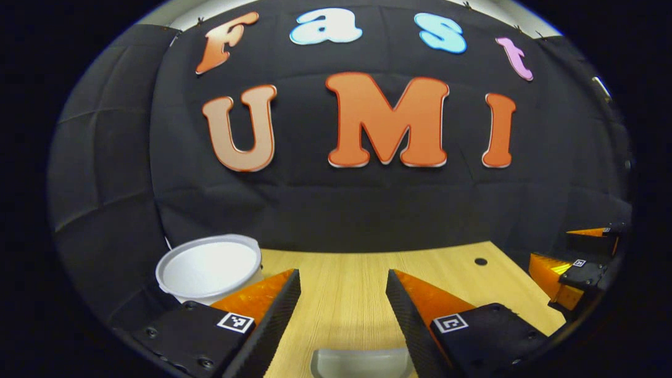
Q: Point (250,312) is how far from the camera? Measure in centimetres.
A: It's roughly 7cm from the lens.
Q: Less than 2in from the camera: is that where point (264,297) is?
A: No.
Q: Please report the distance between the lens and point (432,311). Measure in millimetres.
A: It's roughly 72mm from the lens.
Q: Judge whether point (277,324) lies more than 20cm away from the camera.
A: No.
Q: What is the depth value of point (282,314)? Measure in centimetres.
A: It's about 9cm away.
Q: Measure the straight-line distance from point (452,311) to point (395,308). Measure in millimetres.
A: 43mm
